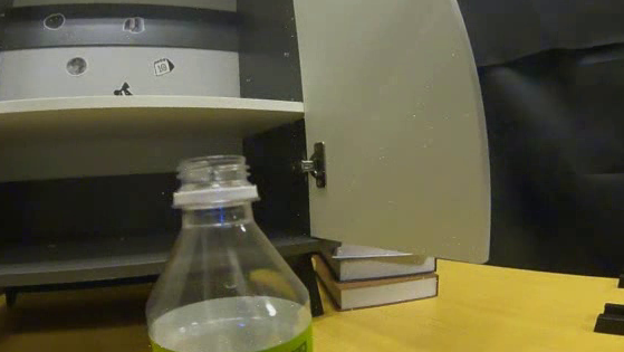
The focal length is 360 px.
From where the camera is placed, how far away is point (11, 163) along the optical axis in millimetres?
424

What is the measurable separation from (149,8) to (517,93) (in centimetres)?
103.3

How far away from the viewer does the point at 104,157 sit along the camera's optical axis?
0.52 meters

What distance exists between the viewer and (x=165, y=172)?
0.58 metres

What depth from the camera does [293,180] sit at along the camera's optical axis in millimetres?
506

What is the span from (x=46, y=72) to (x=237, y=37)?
392 mm

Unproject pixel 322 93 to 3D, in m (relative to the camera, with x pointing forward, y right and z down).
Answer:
(0.444, 0.015, -0.119)

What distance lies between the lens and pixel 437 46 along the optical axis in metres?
0.29

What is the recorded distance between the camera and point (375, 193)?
0.37 m

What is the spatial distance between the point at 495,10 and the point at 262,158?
1.01 m

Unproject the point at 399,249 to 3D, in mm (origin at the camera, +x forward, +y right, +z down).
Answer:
(346, 90, 82)

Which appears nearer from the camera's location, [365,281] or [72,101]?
[72,101]

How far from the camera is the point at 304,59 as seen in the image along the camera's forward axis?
47.0 cm

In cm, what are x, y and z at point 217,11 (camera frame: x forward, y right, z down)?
(67.4, -18.6, -40.6)

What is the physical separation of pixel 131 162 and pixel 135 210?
0.09 m

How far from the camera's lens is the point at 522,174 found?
0.96 m

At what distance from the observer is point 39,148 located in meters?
0.45

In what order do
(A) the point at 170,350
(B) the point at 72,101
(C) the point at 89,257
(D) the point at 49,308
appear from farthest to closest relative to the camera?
(D) the point at 49,308 → (C) the point at 89,257 → (B) the point at 72,101 → (A) the point at 170,350

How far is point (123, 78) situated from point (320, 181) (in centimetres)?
42.4

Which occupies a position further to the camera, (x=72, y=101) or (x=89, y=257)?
(x=89, y=257)

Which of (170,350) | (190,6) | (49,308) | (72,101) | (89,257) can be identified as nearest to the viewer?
(170,350)

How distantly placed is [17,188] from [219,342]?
1.805 ft

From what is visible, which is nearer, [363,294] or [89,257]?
[89,257]
